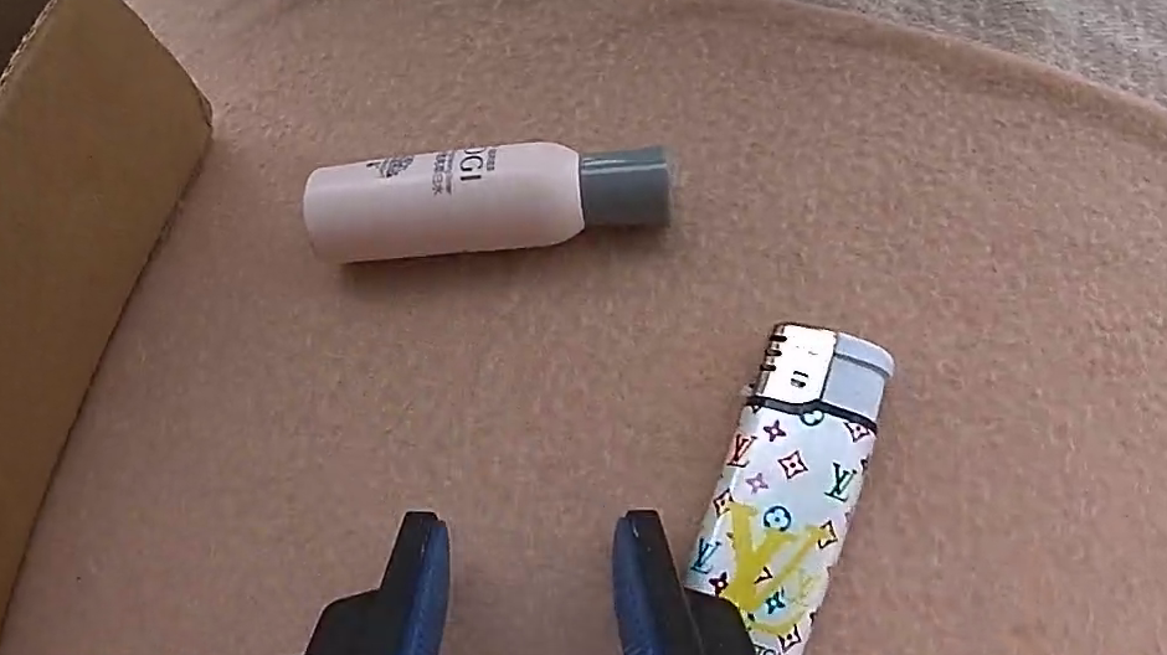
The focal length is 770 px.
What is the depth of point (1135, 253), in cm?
12.3
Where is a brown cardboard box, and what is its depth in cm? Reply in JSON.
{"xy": [4, 122], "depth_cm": 11.8}
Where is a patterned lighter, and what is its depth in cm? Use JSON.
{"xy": [776, 519], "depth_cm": 11.5}
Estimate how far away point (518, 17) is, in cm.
17.8
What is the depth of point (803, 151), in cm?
14.8
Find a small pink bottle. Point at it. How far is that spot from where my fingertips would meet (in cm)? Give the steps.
Where the fingertips would meet: pixel (536, 547), depth ~ 12.9 cm
Small pink bottle: pixel (522, 195), depth ~ 13.9 cm
Ahead = object depth - fingertip depth = 13.9 - 12.9 = 1.0 cm
Right of the fingertips ~ -0.3 cm
Down from the fingertips ~ -6.2 cm
Distance = sqrt(ahead**2 + right**2 + down**2) = sqrt(1.0**2 + (-0.3)**2 + (-6.2)**2) = 6.3 cm
